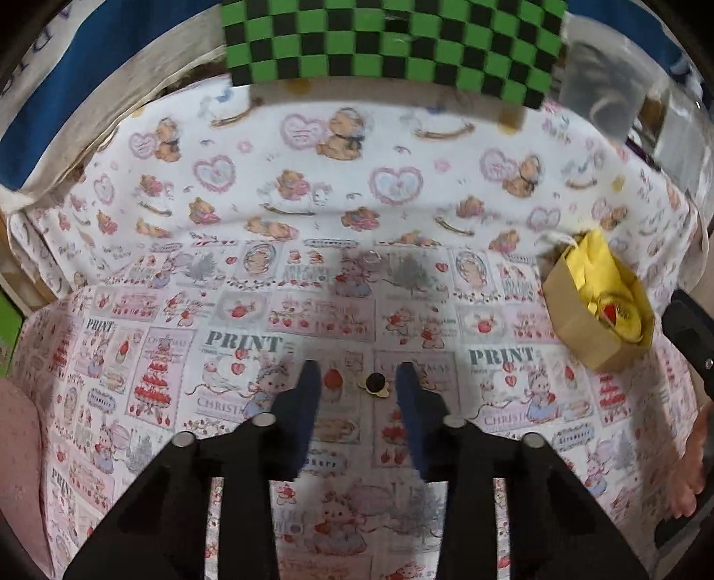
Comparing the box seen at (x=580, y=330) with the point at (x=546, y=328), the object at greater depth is the point at (x=546, y=328).
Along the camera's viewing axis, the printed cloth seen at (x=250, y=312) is eighteen centimetres out.
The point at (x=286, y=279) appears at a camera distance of twenty centimetres.
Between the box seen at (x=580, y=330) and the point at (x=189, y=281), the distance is thirty-two centimetres.
